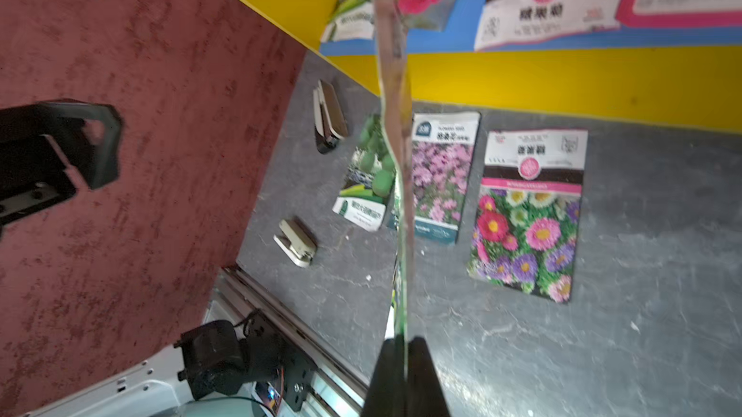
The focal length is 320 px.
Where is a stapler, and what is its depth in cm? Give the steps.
Position in the image: (295, 243)
Edge pixels: (279, 224), (311, 261)
Size in pixels = √((311 − 279)² + (261 − 224)²) = 49 px
True size ≈ 9.4 cm
Depth = focal length × true size ÷ size in pixels = 320 × 9.4 ÷ 49 = 61.4 cm
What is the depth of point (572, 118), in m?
0.362
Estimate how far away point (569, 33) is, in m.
0.235
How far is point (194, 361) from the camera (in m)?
0.437
